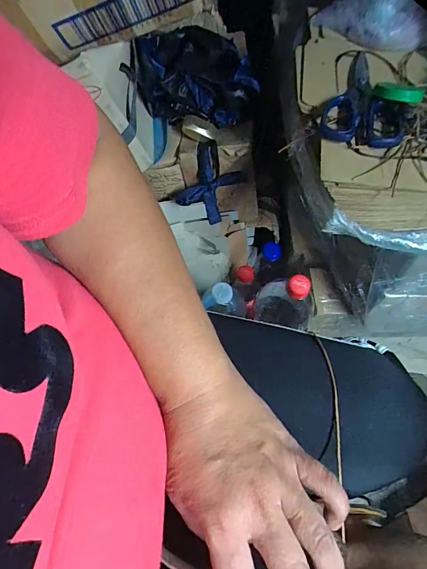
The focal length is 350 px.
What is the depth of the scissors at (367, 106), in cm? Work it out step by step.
Opposite edges: (361, 50), (361, 145)
True span parallel to the image plane ≈ 10.9 cm
Span in pixels = 145 − 50 = 95 px
Distance from the camera = focal length × true span ÷ span in pixels = 350 × 10.9 ÷ 95 = 40.2 cm
